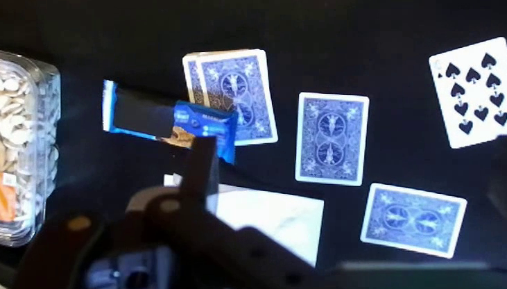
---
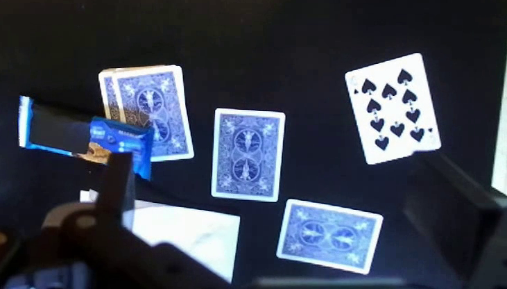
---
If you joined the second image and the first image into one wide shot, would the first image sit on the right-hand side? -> No.
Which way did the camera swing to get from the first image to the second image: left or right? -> Right.
